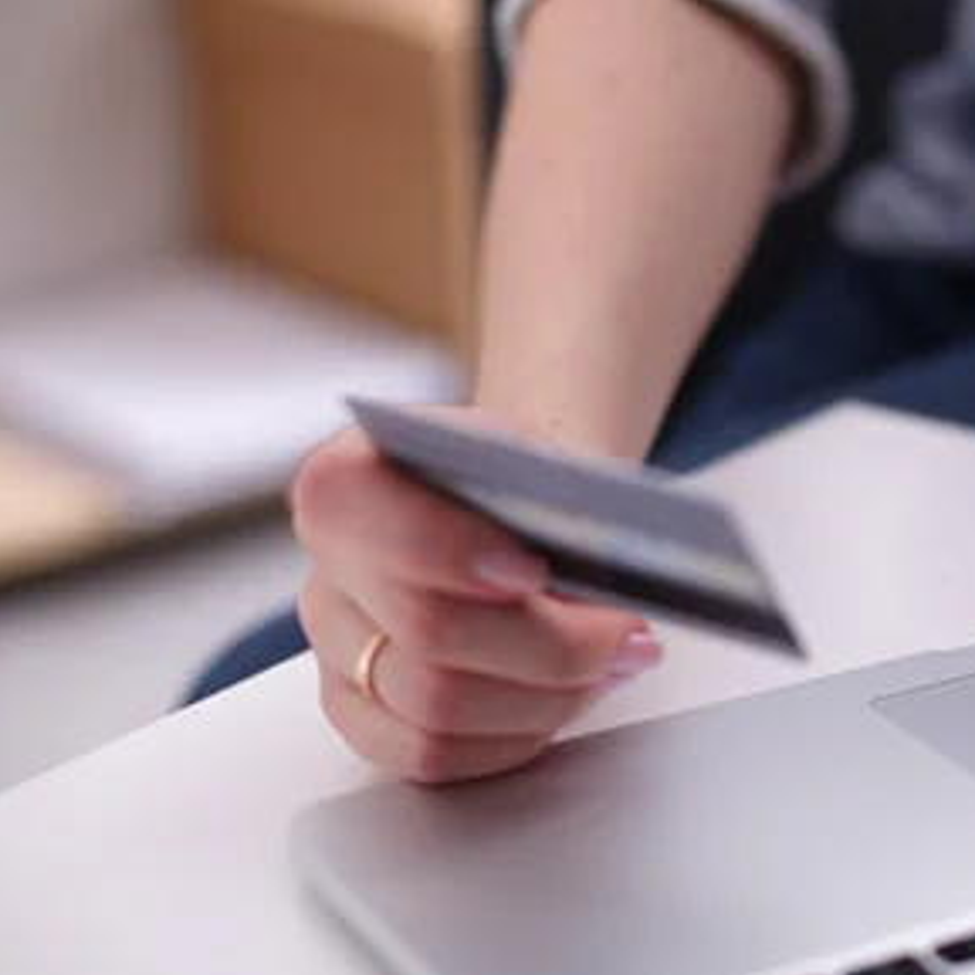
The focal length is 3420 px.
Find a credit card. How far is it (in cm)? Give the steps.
Position in the image: (594, 523)
Edges: (350, 404), (804, 648)
Size in pixels = sqrt((804 - 350)^2 + (648 - 404)^2) = 515 px
Real size ≈ 8.1 cm
Distance = focal length * real size / size in pixels = 3420 * 8.1 / 515 = 53.8 cm
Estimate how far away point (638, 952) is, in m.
0.563
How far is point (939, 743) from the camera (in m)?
0.633
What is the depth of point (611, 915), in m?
0.574
